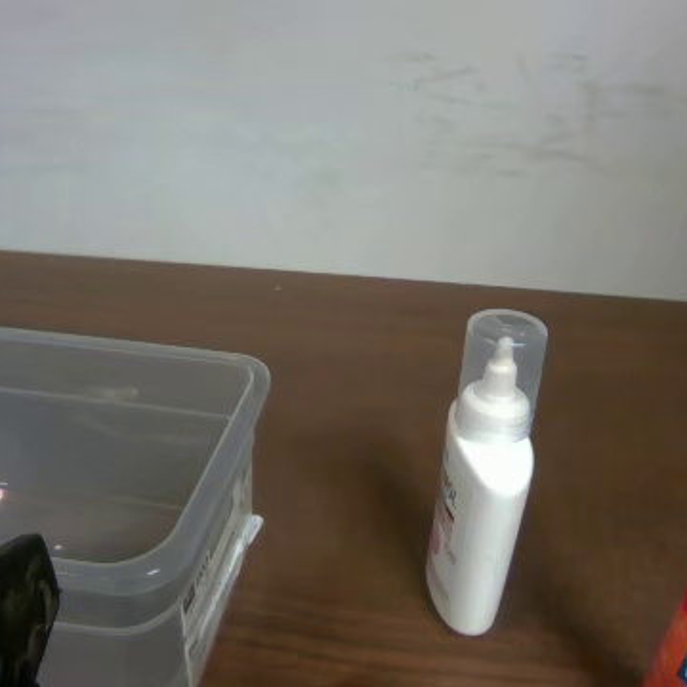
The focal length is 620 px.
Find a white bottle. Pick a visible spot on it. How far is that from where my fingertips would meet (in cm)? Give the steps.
Where the fingertips would meet: at (352, 569), depth: about 9.5 cm
White bottle: at (487, 455), depth: about 23.6 cm
Ahead = object depth - fingertip depth = 23.6 - 9.5 = 14.1 cm
Right of the fingertips: about 5.1 cm
Down from the fingertips: about 0.8 cm
Straight-line distance = sqrt(ahead^2 + right^2 + down^2) = sqrt(14.1^2 + 5.1^2 + 0.8^2) = 15.0 cm
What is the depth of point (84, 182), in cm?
61.4
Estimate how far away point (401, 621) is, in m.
0.283
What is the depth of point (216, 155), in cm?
59.0
